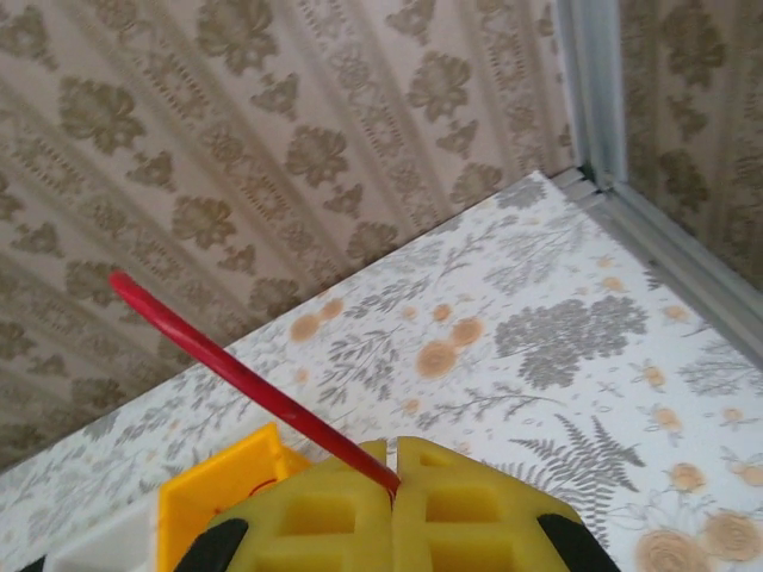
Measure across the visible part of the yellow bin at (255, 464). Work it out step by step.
True size ≈ 12.2 cm
Opposite edges: (158, 535), (279, 442)
Apparent size = √((279 − 158)² + (535 − 442)²) = 153 px
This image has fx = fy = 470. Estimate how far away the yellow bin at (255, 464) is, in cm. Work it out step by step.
Distance = focal length × true size / apparent size = 470 × 12.2 / 153 = 37.5 cm
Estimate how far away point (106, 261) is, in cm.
49.6
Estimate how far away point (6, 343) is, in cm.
53.4
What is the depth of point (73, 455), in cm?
59.7
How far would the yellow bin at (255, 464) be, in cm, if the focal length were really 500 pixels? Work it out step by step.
Distance = focal length × true size / apparent size = 500 × 12.2 / 153 = 39.9 cm
